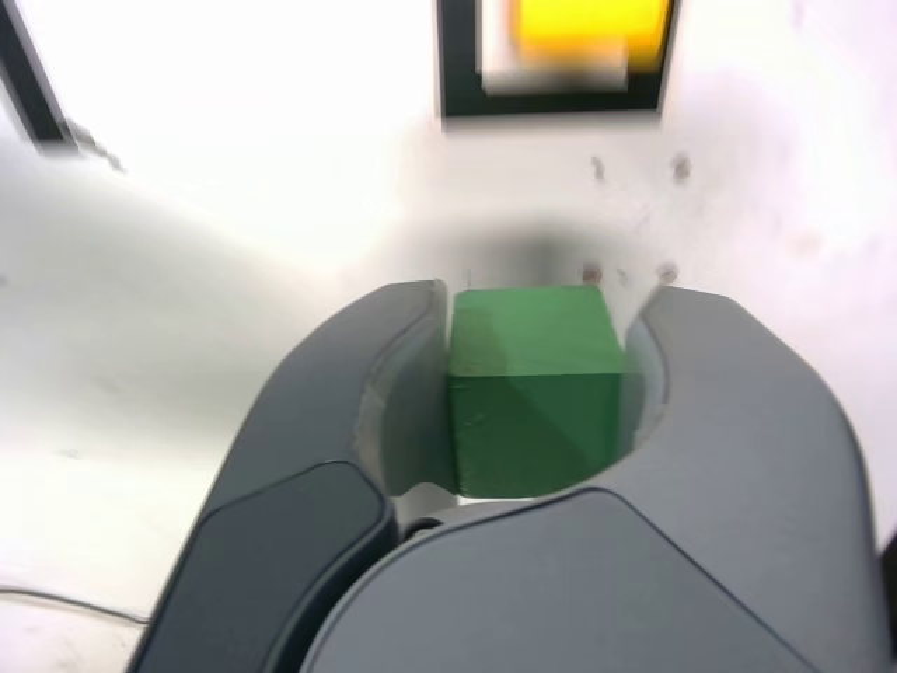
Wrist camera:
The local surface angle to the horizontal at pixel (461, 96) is 1°.
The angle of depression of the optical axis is 56°.
